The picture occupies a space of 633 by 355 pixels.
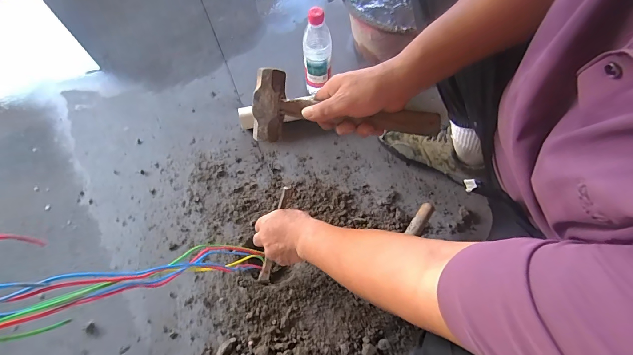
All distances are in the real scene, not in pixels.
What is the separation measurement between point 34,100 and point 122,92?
0.230m

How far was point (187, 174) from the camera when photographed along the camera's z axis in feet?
2.390

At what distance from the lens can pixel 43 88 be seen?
850 millimetres

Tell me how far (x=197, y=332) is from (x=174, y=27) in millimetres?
836

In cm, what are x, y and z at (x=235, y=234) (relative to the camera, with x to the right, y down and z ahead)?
(-16.9, 11.9, 66.9)

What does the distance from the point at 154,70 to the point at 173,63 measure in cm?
5.3

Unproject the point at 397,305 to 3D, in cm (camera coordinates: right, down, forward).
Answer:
(7.3, 11.6, 28.7)

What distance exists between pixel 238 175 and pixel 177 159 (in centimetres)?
15.5

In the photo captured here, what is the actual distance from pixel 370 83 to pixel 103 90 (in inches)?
30.85

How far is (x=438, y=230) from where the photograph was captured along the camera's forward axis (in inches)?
26.38

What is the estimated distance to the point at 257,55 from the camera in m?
0.894

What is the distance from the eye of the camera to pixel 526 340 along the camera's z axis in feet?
0.637

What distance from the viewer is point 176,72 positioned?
0.860 m

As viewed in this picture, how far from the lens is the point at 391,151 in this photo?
710 mm

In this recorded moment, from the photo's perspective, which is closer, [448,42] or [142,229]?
[448,42]

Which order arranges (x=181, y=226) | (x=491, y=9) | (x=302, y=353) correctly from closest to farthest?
(x=491, y=9) → (x=302, y=353) → (x=181, y=226)

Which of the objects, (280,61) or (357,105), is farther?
(280,61)

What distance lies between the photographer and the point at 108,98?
829 mm

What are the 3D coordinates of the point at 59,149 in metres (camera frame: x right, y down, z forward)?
(-0.626, -0.068, 0.775)

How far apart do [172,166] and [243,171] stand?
0.167 m

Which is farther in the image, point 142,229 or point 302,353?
point 142,229

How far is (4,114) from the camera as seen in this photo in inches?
32.21

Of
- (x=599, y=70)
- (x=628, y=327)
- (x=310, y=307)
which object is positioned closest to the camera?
(x=628, y=327)
